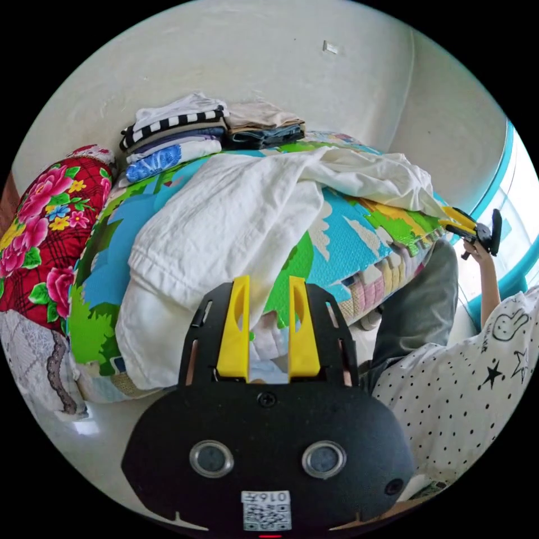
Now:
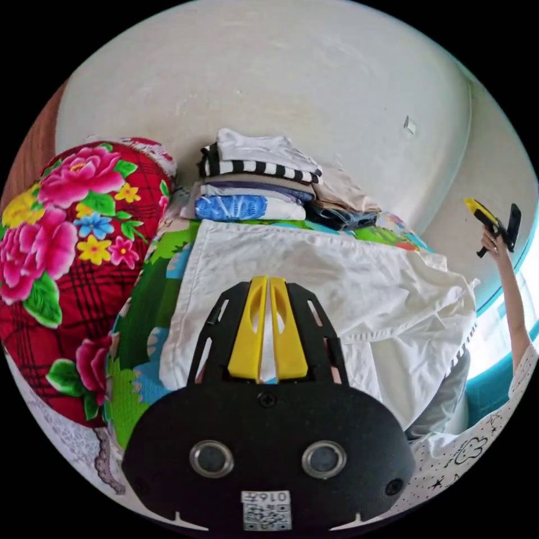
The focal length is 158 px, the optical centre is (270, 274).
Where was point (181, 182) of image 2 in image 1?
[121, 166]
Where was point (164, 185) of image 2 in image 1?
[103, 170]
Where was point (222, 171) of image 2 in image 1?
[135, 139]
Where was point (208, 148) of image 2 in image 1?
[126, 129]
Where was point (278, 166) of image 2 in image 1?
[179, 116]
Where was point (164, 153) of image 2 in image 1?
[100, 149]
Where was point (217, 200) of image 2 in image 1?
[140, 162]
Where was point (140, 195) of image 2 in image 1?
[85, 183]
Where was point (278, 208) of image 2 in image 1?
[192, 148]
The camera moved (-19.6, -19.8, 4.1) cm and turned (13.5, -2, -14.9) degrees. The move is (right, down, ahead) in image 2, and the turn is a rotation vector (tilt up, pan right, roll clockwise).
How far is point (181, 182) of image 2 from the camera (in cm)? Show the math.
Same point in image 1: (121, 166)
Lens distortion: too large to triangulate
Estimated depth: about 66.7 cm
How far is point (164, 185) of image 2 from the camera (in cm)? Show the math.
Same point in image 1: (103, 170)
Lens distortion: too large to triangulate
Estimated depth: about 43.9 cm
